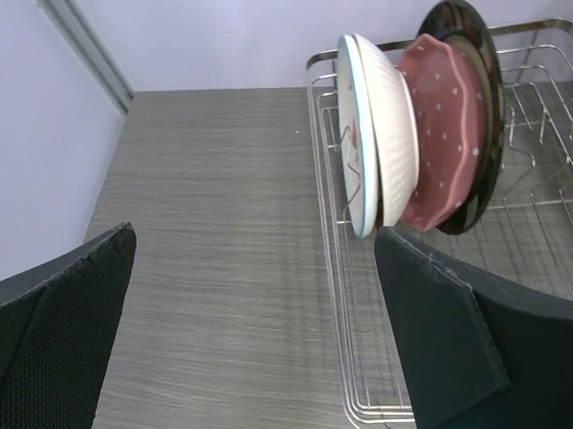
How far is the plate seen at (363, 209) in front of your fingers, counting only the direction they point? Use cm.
12 cm
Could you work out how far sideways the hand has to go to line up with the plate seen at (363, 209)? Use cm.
right 8 cm
